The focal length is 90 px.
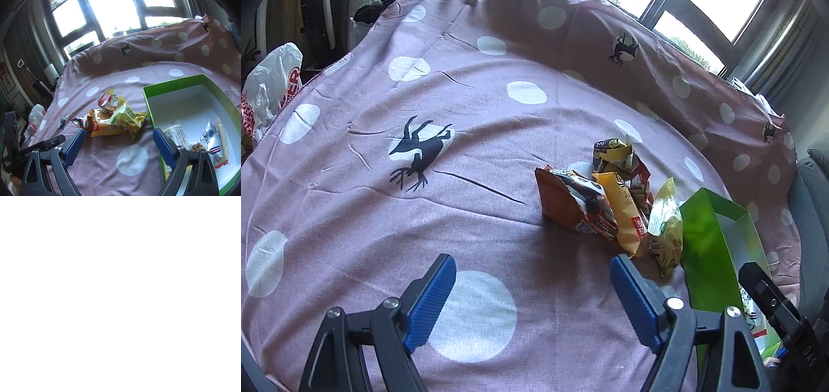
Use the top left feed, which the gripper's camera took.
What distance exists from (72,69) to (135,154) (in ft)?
2.169

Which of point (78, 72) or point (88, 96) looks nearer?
point (88, 96)

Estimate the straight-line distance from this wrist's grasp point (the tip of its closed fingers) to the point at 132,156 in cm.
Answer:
8.7

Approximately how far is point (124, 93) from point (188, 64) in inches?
14.24

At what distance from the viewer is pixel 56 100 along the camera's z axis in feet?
1.605

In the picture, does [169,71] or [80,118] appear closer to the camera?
[80,118]

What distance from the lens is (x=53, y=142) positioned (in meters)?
0.129

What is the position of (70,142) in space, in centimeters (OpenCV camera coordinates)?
(-5.0, 4.0, 7.9)

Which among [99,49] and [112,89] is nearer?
[112,89]

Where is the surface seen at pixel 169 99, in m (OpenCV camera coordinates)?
(0.135, -0.011, 0.229)

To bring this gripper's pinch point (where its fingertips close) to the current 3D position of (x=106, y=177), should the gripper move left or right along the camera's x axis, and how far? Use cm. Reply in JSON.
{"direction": "left", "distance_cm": 2.8}

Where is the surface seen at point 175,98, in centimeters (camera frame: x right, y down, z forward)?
(15.5, -1.3, 22.7)

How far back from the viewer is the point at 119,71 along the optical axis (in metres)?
0.517

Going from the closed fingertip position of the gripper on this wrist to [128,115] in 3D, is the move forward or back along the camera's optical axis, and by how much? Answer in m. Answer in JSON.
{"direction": "forward", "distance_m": 0.072}

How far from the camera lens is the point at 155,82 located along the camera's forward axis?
0.327 m

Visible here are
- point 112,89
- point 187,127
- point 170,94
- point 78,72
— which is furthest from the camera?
point 78,72

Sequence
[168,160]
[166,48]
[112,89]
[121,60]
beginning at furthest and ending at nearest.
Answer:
[121,60] → [166,48] → [112,89] → [168,160]

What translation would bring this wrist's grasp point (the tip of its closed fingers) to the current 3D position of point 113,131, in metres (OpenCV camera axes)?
(-0.016, 0.032, 0.085)

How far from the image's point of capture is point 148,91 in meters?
0.218

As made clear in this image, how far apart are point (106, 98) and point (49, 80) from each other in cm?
117.2

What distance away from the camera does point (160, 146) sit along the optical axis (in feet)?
0.291

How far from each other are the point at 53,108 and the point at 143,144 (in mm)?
517

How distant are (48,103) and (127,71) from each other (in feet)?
4.809

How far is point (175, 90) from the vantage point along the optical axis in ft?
0.697

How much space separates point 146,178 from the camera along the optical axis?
124mm

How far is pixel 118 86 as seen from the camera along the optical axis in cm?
38.8

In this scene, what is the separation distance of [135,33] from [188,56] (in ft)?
1.206
